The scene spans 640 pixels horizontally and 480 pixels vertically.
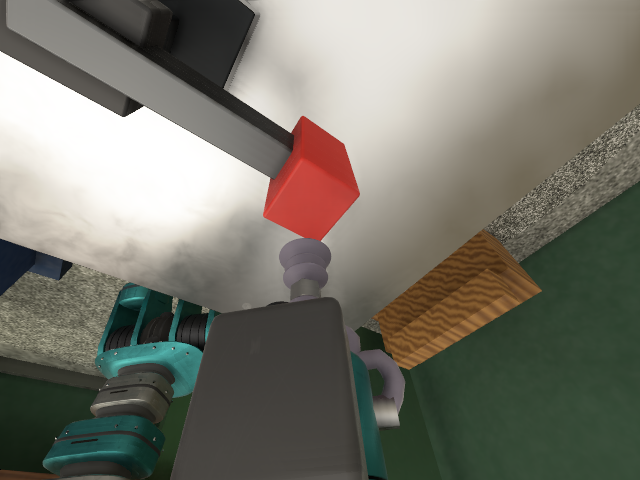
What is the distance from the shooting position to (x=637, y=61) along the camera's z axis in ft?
0.989

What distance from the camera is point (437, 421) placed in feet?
5.584

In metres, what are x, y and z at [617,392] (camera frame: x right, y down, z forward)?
(1.211, 0.621, 1.148)

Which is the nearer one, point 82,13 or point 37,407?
point 82,13

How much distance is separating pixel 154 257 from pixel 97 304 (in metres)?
1.777

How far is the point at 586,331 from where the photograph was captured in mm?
1308

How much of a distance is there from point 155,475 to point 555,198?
3.036m

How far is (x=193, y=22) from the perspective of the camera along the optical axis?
217 millimetres

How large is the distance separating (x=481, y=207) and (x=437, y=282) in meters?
1.138

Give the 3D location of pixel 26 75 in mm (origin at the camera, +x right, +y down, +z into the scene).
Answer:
(-295, -165, 283)

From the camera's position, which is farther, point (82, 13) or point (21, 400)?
point (21, 400)

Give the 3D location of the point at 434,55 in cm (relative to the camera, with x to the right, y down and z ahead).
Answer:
(11.7, -18.9, 28.9)

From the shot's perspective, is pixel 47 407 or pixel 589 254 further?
pixel 47 407

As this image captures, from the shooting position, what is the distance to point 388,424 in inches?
3.07

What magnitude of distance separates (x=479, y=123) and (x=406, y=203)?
0.127 m

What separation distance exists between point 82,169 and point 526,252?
6.548ft

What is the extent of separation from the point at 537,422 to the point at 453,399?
43.6 centimetres

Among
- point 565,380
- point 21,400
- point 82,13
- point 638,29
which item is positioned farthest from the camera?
point 21,400

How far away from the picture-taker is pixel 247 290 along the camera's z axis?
1.627 ft

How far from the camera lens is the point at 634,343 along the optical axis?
116.7 centimetres

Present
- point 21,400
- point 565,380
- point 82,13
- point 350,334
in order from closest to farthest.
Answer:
point 350,334
point 82,13
point 565,380
point 21,400

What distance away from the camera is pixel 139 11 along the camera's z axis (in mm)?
135

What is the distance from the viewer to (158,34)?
0.154 metres
